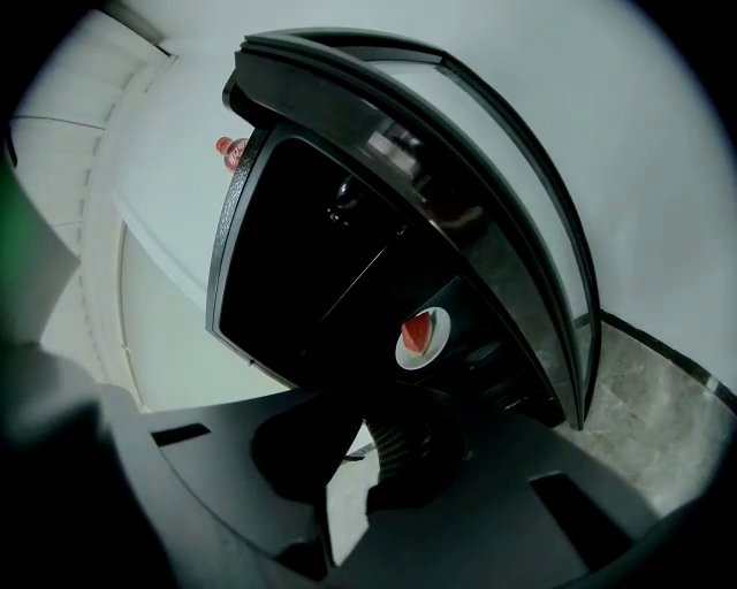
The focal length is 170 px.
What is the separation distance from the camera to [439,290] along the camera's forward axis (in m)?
0.488

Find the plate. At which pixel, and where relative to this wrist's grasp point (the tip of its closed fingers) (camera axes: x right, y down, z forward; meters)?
(437, 345), offset (0.142, 0.050, 0.213)

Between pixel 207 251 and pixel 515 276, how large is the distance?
2.845 feet

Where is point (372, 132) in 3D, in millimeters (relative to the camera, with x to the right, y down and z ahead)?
(2, -82, 70)

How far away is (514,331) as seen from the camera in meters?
0.170

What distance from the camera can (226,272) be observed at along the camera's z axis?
19.0 centimetres

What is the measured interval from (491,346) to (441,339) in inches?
17.43

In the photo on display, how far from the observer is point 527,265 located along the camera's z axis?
3.34 inches

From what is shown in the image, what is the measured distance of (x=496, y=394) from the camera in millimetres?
517

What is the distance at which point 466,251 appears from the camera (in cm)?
10.2

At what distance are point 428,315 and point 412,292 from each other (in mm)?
144

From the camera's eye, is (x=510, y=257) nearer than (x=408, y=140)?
No

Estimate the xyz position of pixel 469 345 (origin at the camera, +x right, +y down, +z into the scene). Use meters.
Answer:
(0.378, 0.197, 0.579)

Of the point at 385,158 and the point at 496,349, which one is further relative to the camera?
the point at 496,349

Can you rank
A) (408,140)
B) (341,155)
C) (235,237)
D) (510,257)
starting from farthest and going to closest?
(235,237) > (341,155) > (510,257) > (408,140)

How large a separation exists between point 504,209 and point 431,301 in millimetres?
457

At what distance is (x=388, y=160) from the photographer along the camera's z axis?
8.0cm

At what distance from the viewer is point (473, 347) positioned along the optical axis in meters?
0.586
